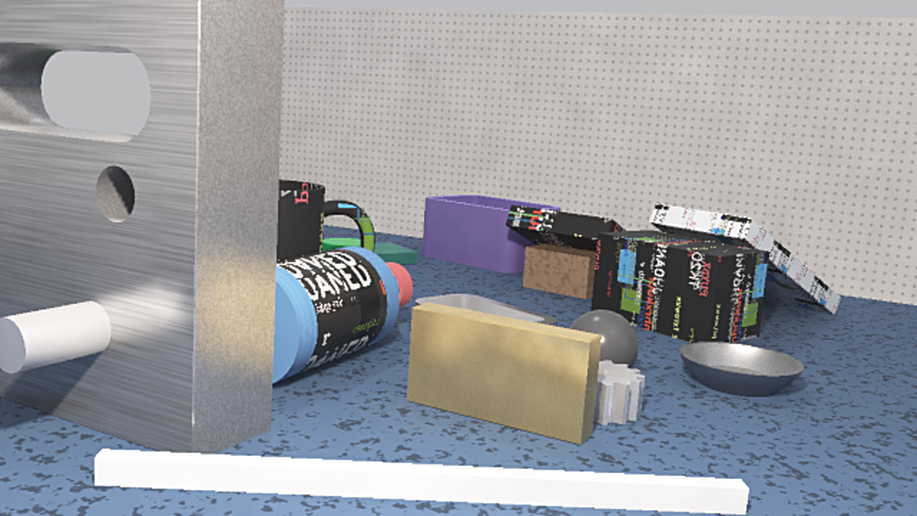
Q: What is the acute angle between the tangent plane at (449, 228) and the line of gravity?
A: Approximately 0°.
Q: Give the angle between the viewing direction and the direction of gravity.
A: Approximately 80°.
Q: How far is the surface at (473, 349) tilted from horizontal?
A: Approximately 90°.
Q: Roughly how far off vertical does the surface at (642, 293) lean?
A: Approximately 0°.
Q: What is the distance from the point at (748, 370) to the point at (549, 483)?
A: Approximately 9.1 inches.
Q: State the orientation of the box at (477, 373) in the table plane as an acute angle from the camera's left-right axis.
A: Approximately 29°.
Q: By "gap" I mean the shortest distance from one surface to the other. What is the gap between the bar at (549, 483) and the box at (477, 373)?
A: Approximately 2.1 inches.
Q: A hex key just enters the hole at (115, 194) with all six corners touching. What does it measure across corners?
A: Approximately 0.9 inches.
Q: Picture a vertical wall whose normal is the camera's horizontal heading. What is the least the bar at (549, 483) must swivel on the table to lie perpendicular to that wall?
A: Approximately 87°.
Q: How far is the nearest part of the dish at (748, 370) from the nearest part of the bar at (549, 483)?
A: Approximately 5.3 inches.
